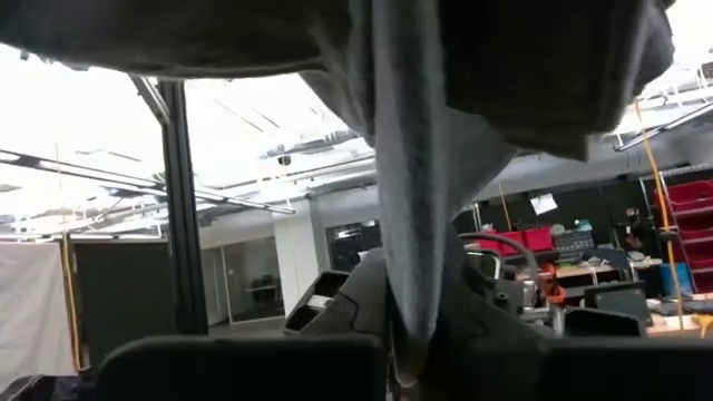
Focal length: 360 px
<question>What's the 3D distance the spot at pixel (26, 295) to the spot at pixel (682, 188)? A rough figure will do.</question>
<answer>I get 6.8 meters.</answer>
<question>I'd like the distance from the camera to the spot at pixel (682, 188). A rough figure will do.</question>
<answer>4.7 meters.</answer>
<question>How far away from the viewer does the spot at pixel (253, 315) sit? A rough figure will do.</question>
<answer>I'd say 4.9 meters.</answer>
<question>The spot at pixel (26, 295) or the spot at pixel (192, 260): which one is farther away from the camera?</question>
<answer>The spot at pixel (26, 295), it's more distant.</answer>
